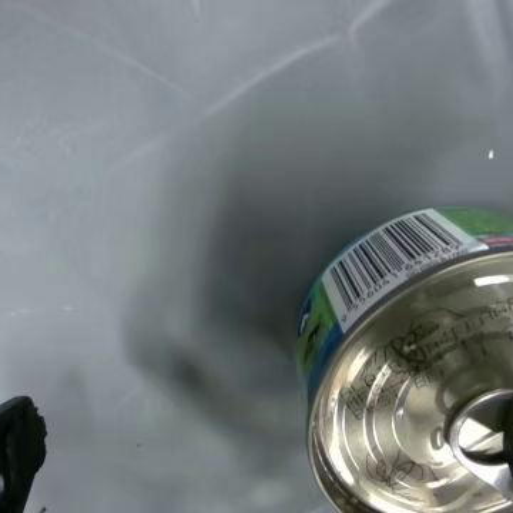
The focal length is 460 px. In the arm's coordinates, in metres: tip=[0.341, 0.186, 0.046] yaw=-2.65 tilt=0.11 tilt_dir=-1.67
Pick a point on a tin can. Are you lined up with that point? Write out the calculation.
Tin can: at (459, 311)
Going straight down, the gripper lands at: (263, 348)
Offset right in the picture ≈ 0.036 m
Offset up in the picture ≈ 0.025 m
Picture right, in the arm's axes = (cos(yaw), sin(yaw)) = (cos(-2.65), sin(-2.65)) = (-0.882, -0.472)
Picture up, in the arm's axes = (-sin(yaw), cos(yaw)) = (0.472, -0.882)
Move = offset right × picture right + offset up × picture up = 0.036 × (-0.882, -0.472) + 0.025 × (0.472, -0.882) = (-0.020, -0.039) m
New position = tip + move = (0.341, 0.186) + (-0.020, -0.039) = (0.321, 0.147) m
Length of the move = √((-0.020)² + (-0.039)²) = 0.044 m
Lined up (within 0.02 m)? 0.044 ≥ 0.02, so no
